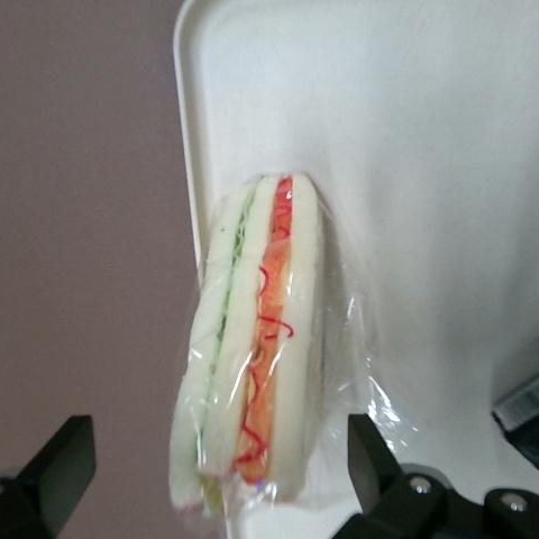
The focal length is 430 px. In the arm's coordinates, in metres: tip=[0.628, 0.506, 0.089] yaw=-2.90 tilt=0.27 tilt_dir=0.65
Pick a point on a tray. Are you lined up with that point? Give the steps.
Tray: at (442, 122)
Going straight down, the gripper lands at: (225, 418)
Error right in the image ≈ 0.079 m
Error up in the image ≈ 0.106 m
Image right, in the arm's axes = (cos(yaw), sin(yaw)) = (cos(-2.90), sin(-2.90)) = (-0.971, -0.239)
Image up, in the arm's axes = (-sin(yaw), cos(yaw)) = (0.239, -0.971)
Move = error right × image right + error up × image up = 0.079 × (-0.971, -0.239) + 0.106 × (0.239, -0.971) = (-0.051, -0.122) m
New position = tip + move = (0.628, 0.506) + (-0.051, -0.122) = (0.577, 0.384) m
Length of the move = √((-0.051)² + (-0.122)²) = 0.132 m
Lined up (within 0.02 m)? 0.132 ≥ 0.02, so no
